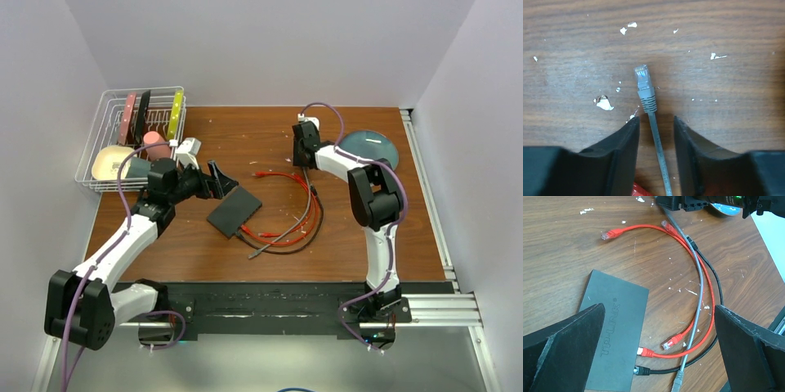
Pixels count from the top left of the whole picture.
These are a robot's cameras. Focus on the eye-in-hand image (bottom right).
(1) Quick one: fingertip distance to the black plug at (639, 370)?
1: 4.3 inches
2: 12.8 inches
3: 2.5 inches
4: 7.5 inches
Solution: 4
(2) Sideways move to line up with the free red plug at (671, 343), please.
Solution: 0.5 inches to the right
(3) How far is the grey plug at (678, 382) from the end effector fingertips?
1: 9.3 inches
2: 5.4 inches
Solution: 1
(4) Forward distance along the approach axis, fingertips to the free red plug at (671, 343)?
1: 2.2 inches
2: 3.7 inches
3: 1.4 inches
Solution: 1
(5) What's the approach-axis offset to the flat black switch at (615, 329) from the fingertips?
1: 2.8 inches
2: 0.9 inches
3: 1.3 inches
4: 1.9 inches
Solution: 4
(6) Looking at the image, how far left or right of the fingertips is the flat black switch at (615, 329)?
1: 2.8 inches to the left
2: 2.8 inches to the right
Solution: 1
